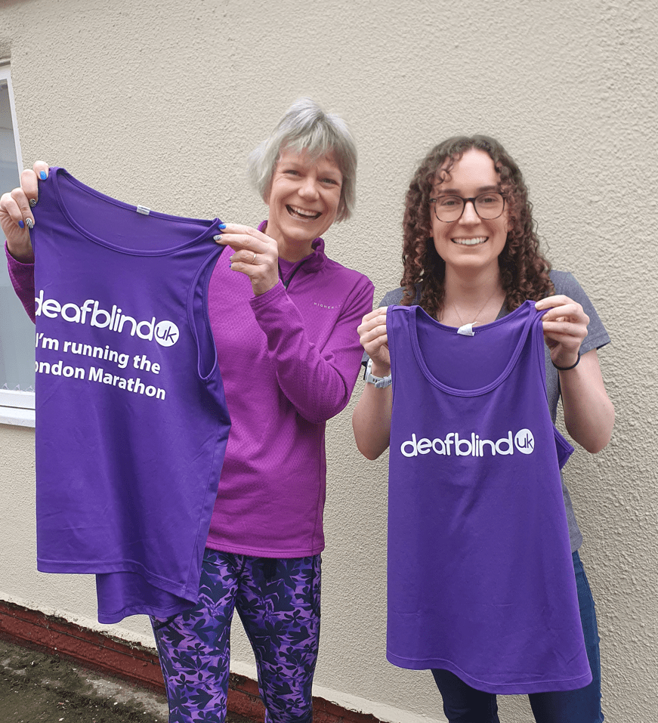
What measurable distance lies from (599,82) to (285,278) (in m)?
1.15

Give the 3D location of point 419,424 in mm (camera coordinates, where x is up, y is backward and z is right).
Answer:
(-139, -1313, 201)

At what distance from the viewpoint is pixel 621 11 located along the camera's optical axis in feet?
5.69

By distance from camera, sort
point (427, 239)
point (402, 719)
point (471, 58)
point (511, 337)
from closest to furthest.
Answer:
point (511, 337), point (427, 239), point (471, 58), point (402, 719)

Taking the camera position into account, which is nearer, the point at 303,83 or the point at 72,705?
the point at 303,83

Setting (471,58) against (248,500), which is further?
(471,58)

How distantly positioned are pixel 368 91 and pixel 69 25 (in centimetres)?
159

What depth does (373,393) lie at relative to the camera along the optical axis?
1.43m

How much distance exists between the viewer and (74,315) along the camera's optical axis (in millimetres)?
1400

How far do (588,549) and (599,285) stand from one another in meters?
0.86

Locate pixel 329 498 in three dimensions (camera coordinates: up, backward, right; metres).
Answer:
(-0.56, -2.42, 0.00)

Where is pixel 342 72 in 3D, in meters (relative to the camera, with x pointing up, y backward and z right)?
(1.05, -2.16, 0.05)

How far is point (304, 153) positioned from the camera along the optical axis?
56.6 inches

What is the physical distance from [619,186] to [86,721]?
117 inches

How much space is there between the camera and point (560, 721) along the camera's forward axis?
4.42 feet

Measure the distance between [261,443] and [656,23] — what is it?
162 centimetres

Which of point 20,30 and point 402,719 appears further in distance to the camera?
point 20,30

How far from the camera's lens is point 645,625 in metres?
1.91

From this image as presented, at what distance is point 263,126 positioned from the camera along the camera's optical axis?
2346 mm

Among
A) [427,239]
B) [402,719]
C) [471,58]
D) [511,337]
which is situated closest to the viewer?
[511,337]

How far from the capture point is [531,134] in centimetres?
190

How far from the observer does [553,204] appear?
6.23 ft

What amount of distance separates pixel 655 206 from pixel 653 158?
0.46 ft
